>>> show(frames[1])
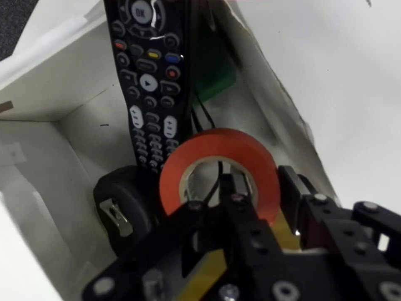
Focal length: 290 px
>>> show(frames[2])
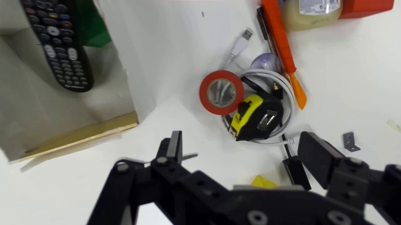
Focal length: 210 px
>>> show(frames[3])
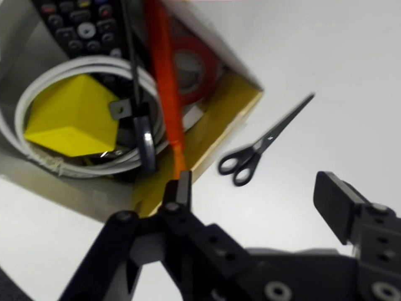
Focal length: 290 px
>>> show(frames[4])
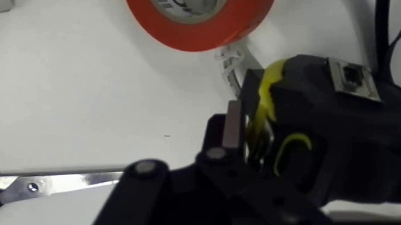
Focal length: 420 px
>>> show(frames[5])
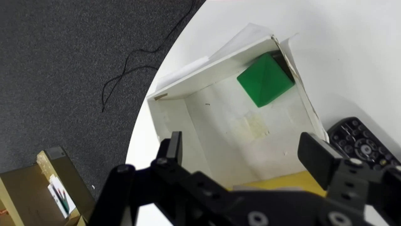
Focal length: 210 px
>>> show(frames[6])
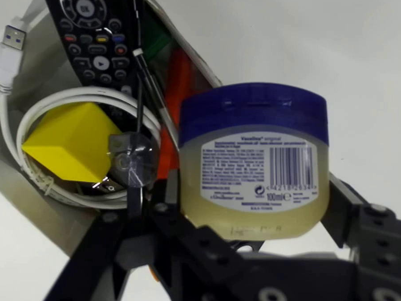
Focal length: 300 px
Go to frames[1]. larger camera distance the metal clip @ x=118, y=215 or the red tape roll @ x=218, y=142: metal clip
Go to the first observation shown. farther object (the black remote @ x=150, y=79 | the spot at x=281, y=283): black remote @ x=150, y=79
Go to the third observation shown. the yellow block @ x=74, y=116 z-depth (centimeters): 20.5
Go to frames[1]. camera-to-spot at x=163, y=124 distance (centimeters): 19.3
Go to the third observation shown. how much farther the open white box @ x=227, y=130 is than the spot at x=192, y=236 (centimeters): 14.6
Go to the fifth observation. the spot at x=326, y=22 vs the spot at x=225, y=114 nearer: spot at x=326, y=22
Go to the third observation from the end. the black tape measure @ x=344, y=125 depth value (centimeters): 13.9
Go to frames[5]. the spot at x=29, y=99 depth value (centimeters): 197.1
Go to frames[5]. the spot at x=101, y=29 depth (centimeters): 147.6
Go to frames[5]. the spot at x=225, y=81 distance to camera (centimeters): 33.8
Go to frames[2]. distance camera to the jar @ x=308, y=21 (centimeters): 28.4
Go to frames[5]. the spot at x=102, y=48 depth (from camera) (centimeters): 149.1
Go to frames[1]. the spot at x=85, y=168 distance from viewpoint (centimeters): 27.8
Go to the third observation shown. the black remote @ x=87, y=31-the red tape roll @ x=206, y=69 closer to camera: black remote
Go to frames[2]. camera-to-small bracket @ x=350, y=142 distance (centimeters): 35.8
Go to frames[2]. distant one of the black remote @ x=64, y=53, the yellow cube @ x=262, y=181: yellow cube
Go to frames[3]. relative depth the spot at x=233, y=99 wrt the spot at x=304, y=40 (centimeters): -5.8
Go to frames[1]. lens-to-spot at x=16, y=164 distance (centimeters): 20.4
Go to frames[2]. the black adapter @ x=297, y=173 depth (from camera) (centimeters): 36.2
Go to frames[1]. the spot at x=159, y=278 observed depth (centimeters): 8.4
